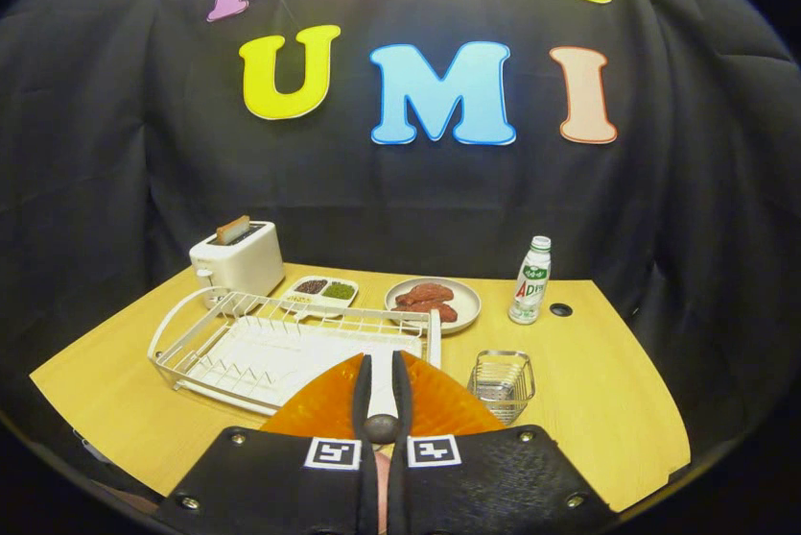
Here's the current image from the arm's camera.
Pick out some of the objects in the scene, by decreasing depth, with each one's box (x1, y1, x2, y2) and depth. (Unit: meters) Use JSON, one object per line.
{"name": "yellow letter U", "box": [239, 25, 341, 119], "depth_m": 0.776}
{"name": "brown meat piece", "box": [395, 282, 454, 305], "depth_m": 0.695}
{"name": "blue letter M", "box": [370, 42, 516, 145], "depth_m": 0.668}
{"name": "white plate", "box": [385, 278, 482, 335], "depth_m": 0.660}
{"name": "white toaster", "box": [189, 221, 285, 306], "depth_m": 0.655}
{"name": "pink letter I", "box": [550, 47, 618, 144], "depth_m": 0.633}
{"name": "white bottle", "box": [508, 235, 551, 325], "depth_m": 0.538}
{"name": "white dish rack", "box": [147, 287, 441, 416], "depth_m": 0.492}
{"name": "metal wire basket", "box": [467, 350, 535, 426], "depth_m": 0.390}

